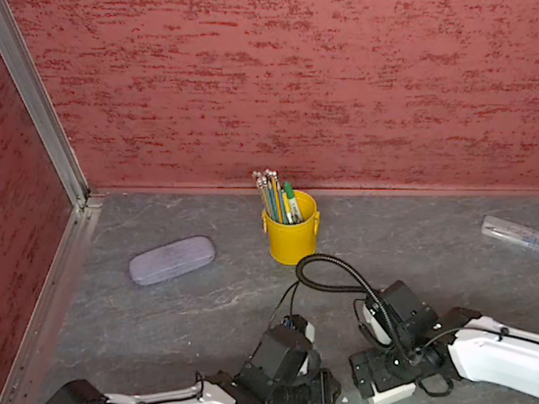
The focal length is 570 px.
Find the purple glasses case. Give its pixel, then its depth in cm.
(157, 263), 107.4 cm
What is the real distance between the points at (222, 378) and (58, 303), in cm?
55.6
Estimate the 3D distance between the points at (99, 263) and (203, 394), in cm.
60.1
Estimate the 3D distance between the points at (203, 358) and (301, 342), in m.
0.312
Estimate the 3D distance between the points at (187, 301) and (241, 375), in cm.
36.8
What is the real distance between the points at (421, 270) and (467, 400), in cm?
27.6
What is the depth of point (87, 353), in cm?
99.4
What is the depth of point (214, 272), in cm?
110.4
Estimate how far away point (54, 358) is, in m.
0.987
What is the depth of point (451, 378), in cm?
67.8
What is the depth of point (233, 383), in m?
0.704
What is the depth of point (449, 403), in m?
0.937
